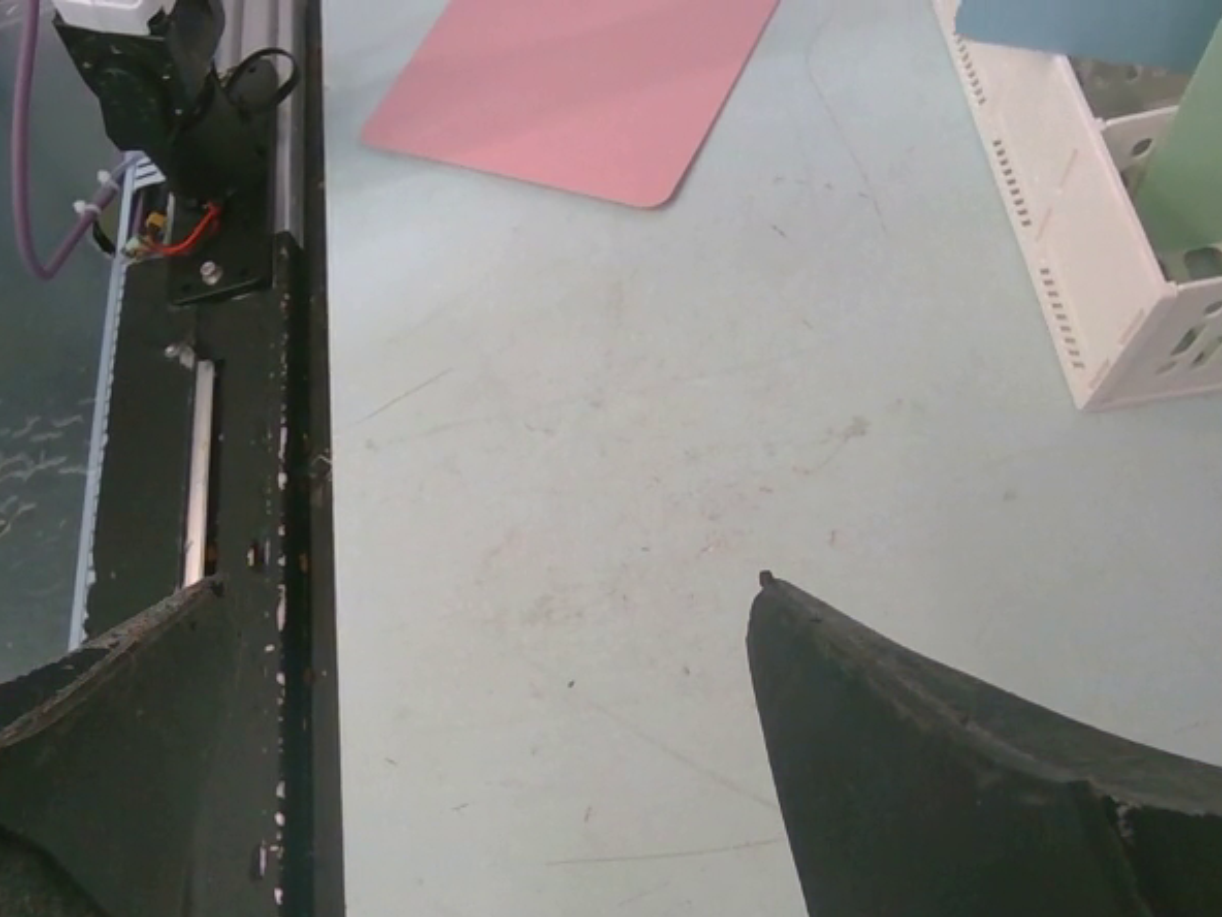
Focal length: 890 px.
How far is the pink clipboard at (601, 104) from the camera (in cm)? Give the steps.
Real size ≈ 22.0 cm
Endpoints: (382, 104), (721, 104)
Apparent size = 721 - 382 = 339 px
Distance = focal length × real size / apparent size = 890 × 22.0 / 339 = 57.8 cm
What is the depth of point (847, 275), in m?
0.451
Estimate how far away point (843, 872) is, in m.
0.108
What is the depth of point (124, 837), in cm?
10.3
